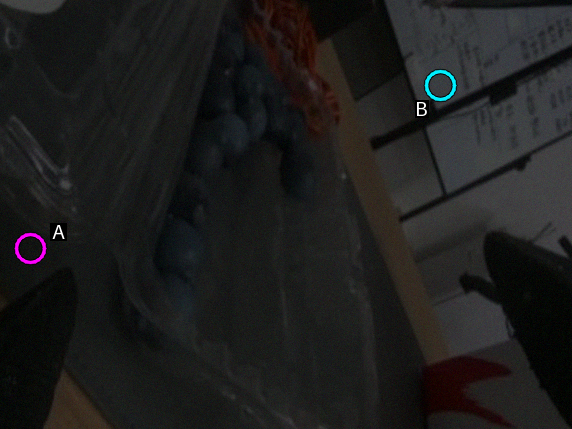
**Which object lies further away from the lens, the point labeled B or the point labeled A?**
point labeled B

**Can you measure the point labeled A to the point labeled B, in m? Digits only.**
2.67

